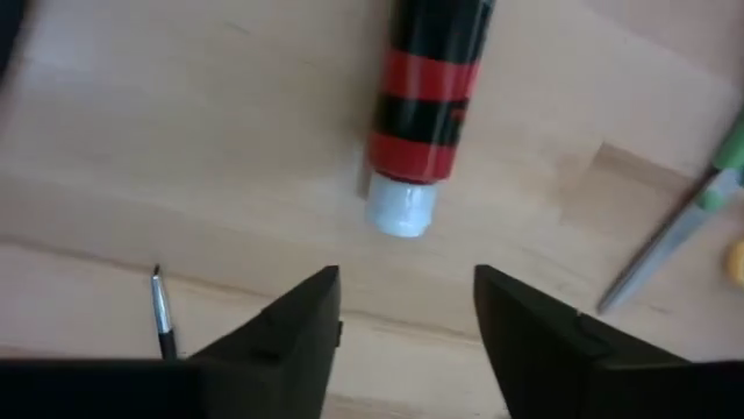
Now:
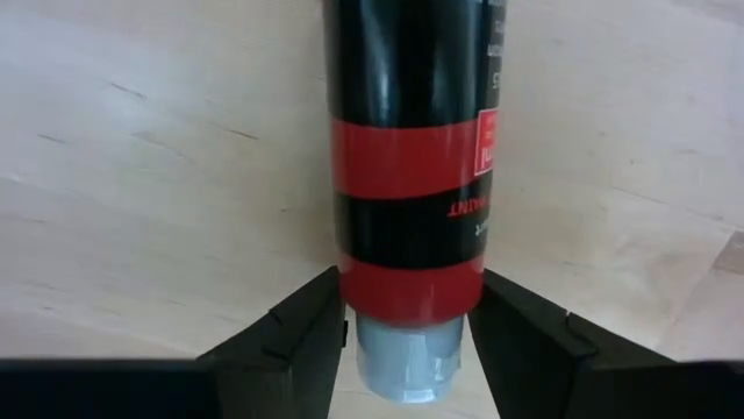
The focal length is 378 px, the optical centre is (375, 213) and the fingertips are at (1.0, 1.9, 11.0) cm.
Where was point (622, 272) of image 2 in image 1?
[540, 166]
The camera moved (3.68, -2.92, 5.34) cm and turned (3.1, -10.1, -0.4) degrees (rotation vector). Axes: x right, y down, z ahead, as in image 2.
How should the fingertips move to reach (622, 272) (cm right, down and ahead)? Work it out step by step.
Same point in image 1: (540, 166)
Lens distortion: small
Corrected for the turn = (540, 166) rotated by (-3.1, 10.1, 0.4) degrees = (626, 185)
Parallax in y = 185 − 272 = -87 px
Pixels from centre = 185 − 213 = -28 px
Depth = (focal length × move down − pixels from centre × move ahead) / parallax = (378 × (-2.92) − (-28) × 5.34) / (-87) = (-1103.76 − (-149.52)) / (-87) = -954.24 / (-87) = 11.0 cm
Right of the camera = (x − centre x) × depth / focal length = (622 − 375) × 11.0 / 378 = 7.2 cm
Down from the camera = (y − centre y) × depth / focal length = (272 − 213) × 11.0 / 378 = 1.7 cm
From the fingertips = (right, down, depth) − fingertips = (7.2, 1.7, 11.0) − (1.0, 1.9, 11.0) = (6.2, -0.2, 0.0) cm
Would the fingertips close on that exact spot? no
